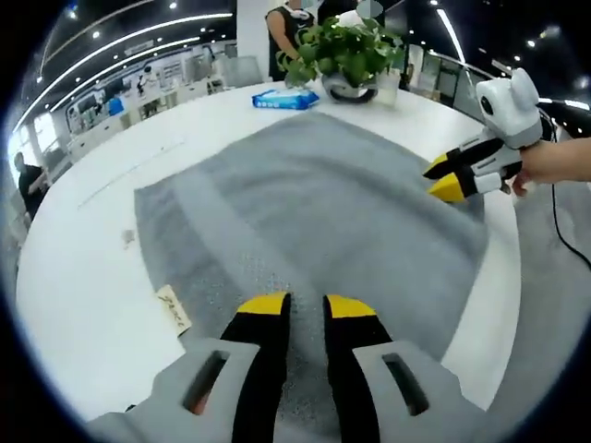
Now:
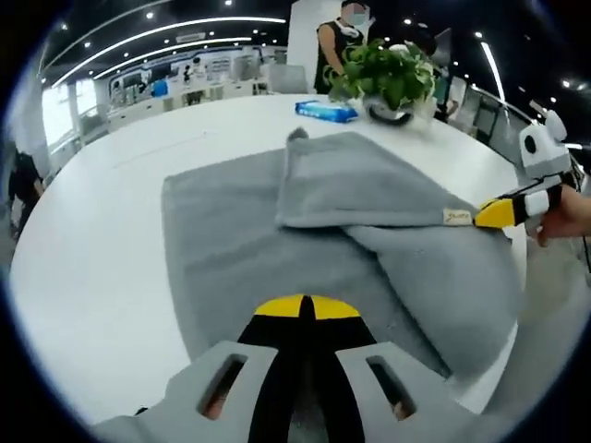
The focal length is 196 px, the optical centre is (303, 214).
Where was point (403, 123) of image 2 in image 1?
[367, 99]
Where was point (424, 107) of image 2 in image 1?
[388, 80]
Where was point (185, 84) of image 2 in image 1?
[139, 96]
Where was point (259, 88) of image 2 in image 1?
[213, 85]
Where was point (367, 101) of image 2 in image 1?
[326, 82]
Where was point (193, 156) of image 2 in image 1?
[155, 176]
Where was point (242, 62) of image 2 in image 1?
[193, 62]
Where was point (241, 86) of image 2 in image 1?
[195, 87]
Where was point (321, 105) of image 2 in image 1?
[280, 94]
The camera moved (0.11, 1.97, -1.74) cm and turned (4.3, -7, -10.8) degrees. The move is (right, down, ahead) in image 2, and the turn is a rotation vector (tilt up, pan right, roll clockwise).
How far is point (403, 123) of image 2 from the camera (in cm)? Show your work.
Match in image 1: (367, 99)
Lens distortion: too large to triangulate
Estimated depth ≈ 51.8 cm
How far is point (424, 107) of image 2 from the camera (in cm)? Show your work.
Match in image 1: (388, 80)
Lens distortion: too large to triangulate
Estimated depth ≈ 48.0 cm
